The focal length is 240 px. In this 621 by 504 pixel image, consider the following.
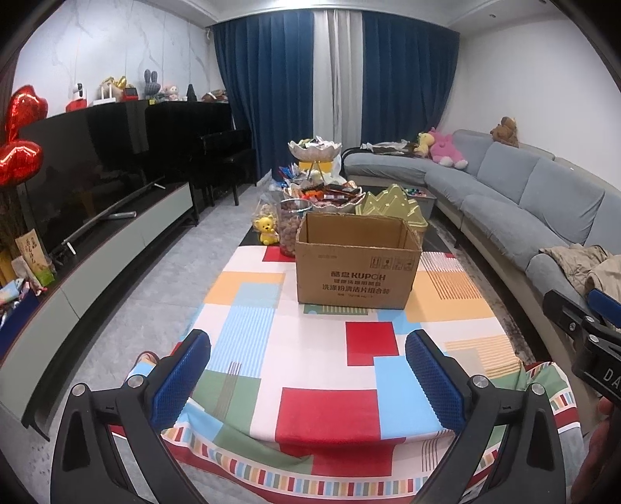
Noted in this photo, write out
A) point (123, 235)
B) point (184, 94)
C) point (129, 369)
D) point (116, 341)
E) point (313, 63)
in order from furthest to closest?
point (313, 63) > point (184, 94) > point (123, 235) > point (116, 341) > point (129, 369)

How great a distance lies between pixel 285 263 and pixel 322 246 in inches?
9.23

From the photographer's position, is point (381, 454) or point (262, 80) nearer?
point (381, 454)

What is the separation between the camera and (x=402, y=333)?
42.9cm

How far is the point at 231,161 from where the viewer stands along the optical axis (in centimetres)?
195.4

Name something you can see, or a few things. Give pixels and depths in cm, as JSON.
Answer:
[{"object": "black piano", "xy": [217, 154], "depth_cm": 184.6}, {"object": "colourful checked cloth", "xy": [330, 360], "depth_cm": 38.7}, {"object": "open brown cardboard box", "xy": [357, 267], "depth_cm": 43.2}, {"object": "gold tin", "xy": [395, 205], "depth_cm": 60.7}]

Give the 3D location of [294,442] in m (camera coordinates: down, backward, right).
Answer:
(0.257, -0.272, -0.020)

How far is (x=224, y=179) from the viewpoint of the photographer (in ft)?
6.808

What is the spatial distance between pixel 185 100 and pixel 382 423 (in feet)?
7.980

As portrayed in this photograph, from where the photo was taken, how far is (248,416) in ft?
0.973

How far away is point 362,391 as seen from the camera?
1.089 feet

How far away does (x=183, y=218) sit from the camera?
5.387 feet

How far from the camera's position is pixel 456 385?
0.211 ft

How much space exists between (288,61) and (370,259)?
2828mm

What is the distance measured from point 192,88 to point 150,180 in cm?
101.2

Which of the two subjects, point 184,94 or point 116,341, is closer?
point 116,341

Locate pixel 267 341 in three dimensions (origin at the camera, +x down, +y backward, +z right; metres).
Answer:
(0.146, -0.424, -0.076)

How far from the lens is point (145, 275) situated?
1.276m
